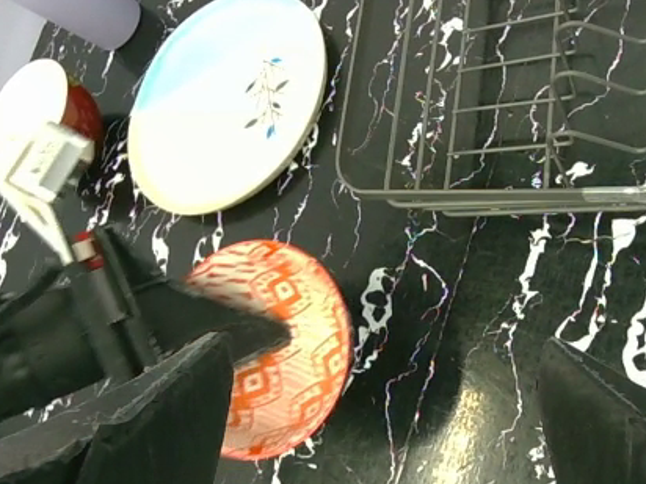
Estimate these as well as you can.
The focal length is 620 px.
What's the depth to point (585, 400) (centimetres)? 10.6 centimetres
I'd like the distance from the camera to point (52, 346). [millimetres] 324 millimetres
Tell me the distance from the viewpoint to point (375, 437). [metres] 0.379 metres
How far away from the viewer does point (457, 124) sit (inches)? 16.4 inches
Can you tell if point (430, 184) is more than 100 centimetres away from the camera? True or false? false
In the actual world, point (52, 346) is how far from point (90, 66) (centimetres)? 43.8 centimetres
